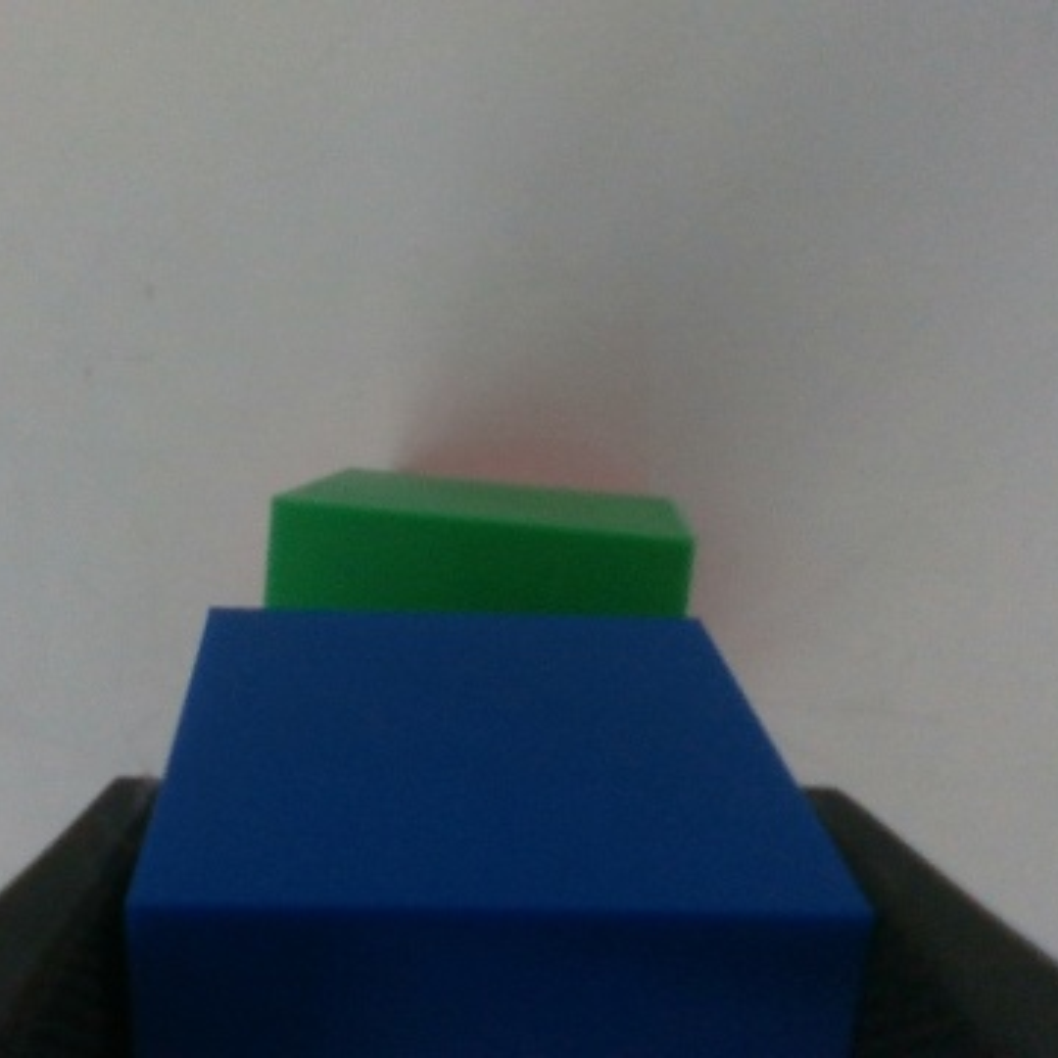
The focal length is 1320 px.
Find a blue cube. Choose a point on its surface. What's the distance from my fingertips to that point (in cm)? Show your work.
Where the fingertips would meet: at (456, 894), depth ≈ 11.9 cm
Blue cube: at (489, 856), depth ≈ 10.6 cm
Forward = object depth - fingertip depth = 10.6 - 11.9 = -1.3 cm
Right of the fingertips ≈ 0.2 cm
Down from the fingertips ≈ -0.6 cm
Distance = √(forward² + right² + down²) = √((-1.3)² + 0.2² + (-0.6)²) = 1.4 cm
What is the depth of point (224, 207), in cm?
24.7
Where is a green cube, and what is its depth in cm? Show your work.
Location: (389, 542)
Opposite edges: (272, 538), (693, 547)
Span in the image = √((693 - 272)² + (547 - 538)²) = 421 px
Physical span ≈ 5.7 cm
Depth = focal length · physical span / span in the image = 1320 · 5.7 / 421 = 17.9 cm
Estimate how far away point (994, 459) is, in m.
0.236
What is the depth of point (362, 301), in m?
0.246
